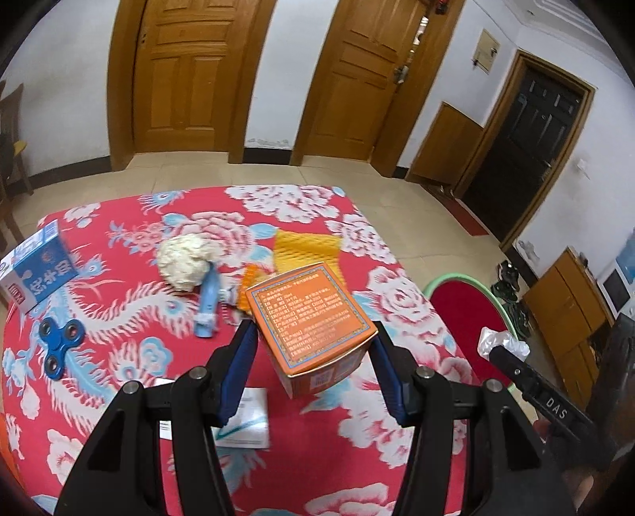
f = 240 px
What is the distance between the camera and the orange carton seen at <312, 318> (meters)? Around 0.102m.
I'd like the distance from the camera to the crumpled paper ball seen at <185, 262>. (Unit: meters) Around 0.197m.
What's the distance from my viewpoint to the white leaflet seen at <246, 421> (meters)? Close to 0.145m.
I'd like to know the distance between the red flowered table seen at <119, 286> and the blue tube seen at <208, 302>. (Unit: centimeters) About 11.4cm, straight-line.
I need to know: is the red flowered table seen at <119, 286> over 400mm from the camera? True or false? false
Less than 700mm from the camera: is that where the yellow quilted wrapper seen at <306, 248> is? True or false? true
